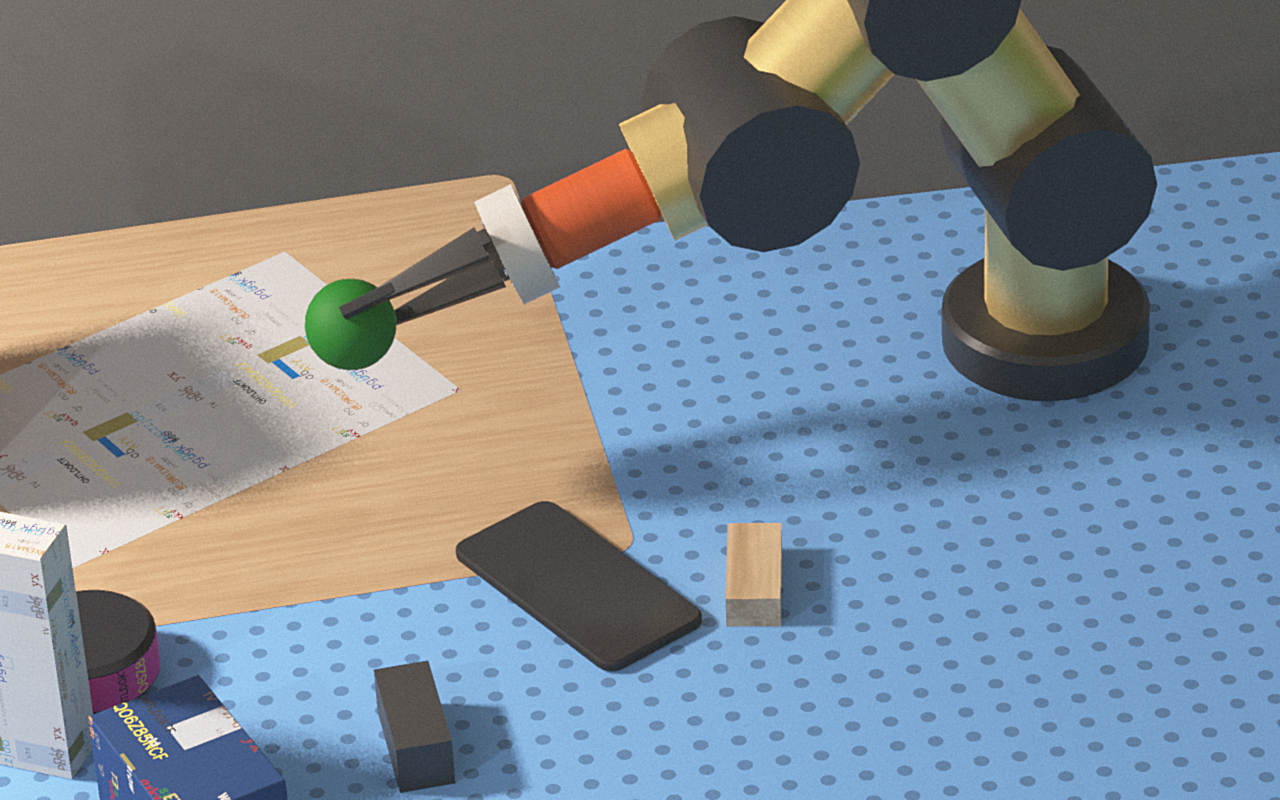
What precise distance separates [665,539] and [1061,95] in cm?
37.2

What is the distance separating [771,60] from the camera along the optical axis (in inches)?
113.70

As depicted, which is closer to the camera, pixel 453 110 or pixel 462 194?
pixel 462 194

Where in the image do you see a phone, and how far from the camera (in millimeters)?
(578, 586), 2913 millimeters

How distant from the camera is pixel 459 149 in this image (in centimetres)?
361.6

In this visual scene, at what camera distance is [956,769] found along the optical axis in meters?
2.773

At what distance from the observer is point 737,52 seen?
114.44 inches

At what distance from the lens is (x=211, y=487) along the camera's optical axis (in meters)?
3.024

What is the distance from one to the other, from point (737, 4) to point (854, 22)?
704 millimetres

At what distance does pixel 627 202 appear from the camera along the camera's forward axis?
290.3 cm

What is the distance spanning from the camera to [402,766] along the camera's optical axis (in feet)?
9.070

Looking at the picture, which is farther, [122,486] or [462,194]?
[462,194]

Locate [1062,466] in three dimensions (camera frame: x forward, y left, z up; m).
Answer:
(3.008, -0.267, -0.042)

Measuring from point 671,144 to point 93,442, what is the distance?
452mm

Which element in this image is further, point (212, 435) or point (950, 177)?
point (950, 177)

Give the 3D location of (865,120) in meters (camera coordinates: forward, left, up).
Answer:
(3.654, -0.173, 0.215)

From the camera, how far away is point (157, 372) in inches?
123.20

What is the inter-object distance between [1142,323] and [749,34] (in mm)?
346
